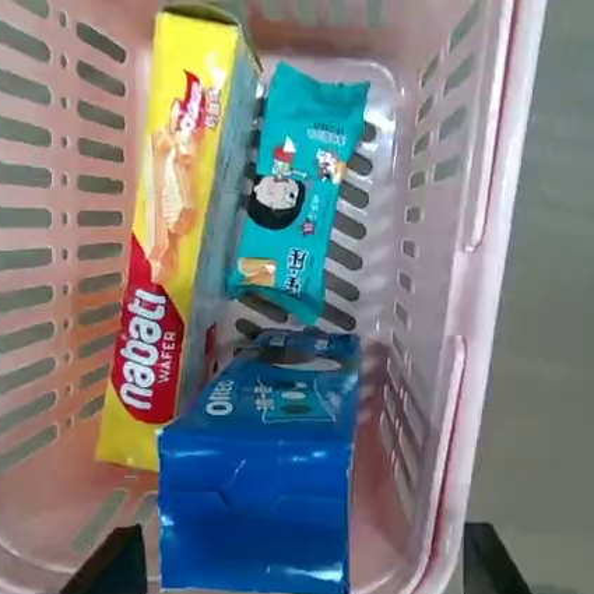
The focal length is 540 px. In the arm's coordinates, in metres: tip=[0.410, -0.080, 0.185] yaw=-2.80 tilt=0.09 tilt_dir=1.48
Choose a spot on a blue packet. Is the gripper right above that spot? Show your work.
Blue packet: at (260, 482)
Where the gripper would land: (311, 514)
Gap right in the image: about -0.015 m
Gap up in the image: about 0.009 m
Image right, in the arm's axes = (cos(yaw), sin(yaw)) = (cos(-2.80), sin(-2.80)) = (-0.942, -0.335)
Image up, in the arm's axes = (-sin(yaw), cos(yaw)) = (0.335, -0.942)
Move = gap right * image right + gap up * image up = -0.015 * (-0.942, -0.335) + 0.009 * (0.335, -0.942) = (0.017, -0.003) m
Goal = tip + move = (0.410, -0.080) + (0.017, -0.003) = (0.427, -0.083) m
Length of the move = sqrt(0.017^2 + (-0.003)^2) = 0.017 m
Lined up (within 0.02 m)? 0.017 < 0.02, so yes
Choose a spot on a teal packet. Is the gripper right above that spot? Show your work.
Teal packet: at (297, 189)
Where the gripper would land: (311, 514)
Gap right in the image: about -0.018 m
Gap up in the image: about 0.104 m
Image right, in the arm's axes = (cos(yaw), sin(yaw)) = (cos(-2.80), sin(-2.80)) = (-0.942, -0.335)
Image up, in the arm's axes = (-sin(yaw), cos(yaw)) = (0.335, -0.942)
Move = gap right * image right + gap up * image up = -0.018 * (-0.942, -0.335) + 0.104 * (0.335, -0.942) = (0.052, -0.092) m
Goal = tip + move = (0.410, -0.080) + (0.052, -0.092) = (0.462, -0.172) m
Length of the move = sqrt(0.052^2 + (-0.092)^2) = 0.106 m
Lined up (within 0.02 m)? 0.106 >= 0.02, so no
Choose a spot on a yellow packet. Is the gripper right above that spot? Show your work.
Yellow packet: at (171, 252)
Where the gripper would land: (311, 514)
Gap right in the image: about -0.063 m
Gap up in the image: about 0.076 m
Image right, in the arm's axes = (cos(yaw), sin(yaw)) = (cos(-2.80), sin(-2.80)) = (-0.942, -0.335)
Image up, in the arm's axes = (-sin(yaw), cos(yaw)) = (0.335, -0.942)
Move = gap right * image right + gap up * image up = -0.063 * (-0.942, -0.335) + 0.076 * (0.335, -0.942) = (0.085, -0.050) m
Goal = tip + move = (0.410, -0.080) + (0.085, -0.050) = (0.495, -0.130) m
Length of the move = sqrt(0.085^2 + (-0.050)^2) = 0.099 m
Lined up (within 0.02 m)? 0.099 >= 0.02, so no
